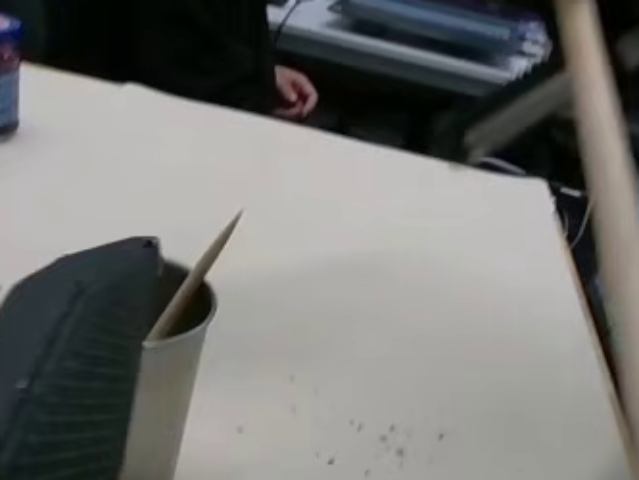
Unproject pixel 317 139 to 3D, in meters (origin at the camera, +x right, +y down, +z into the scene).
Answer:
(-0.002, -0.102, 0.763)

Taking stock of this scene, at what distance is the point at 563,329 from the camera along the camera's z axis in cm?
49.4

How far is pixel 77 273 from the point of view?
3.21 inches

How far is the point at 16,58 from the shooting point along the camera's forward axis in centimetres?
60.3

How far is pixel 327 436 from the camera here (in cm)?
35.4

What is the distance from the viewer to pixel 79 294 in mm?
77

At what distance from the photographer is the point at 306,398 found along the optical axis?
37.5 centimetres

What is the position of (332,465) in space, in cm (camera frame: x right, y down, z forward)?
(0.6, 10.0, 33.8)

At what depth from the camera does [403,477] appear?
339 mm

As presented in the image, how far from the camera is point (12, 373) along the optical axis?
0.066m

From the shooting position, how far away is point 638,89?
17.8cm

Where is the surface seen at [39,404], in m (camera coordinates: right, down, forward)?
(-0.023, 0.014, 0.064)
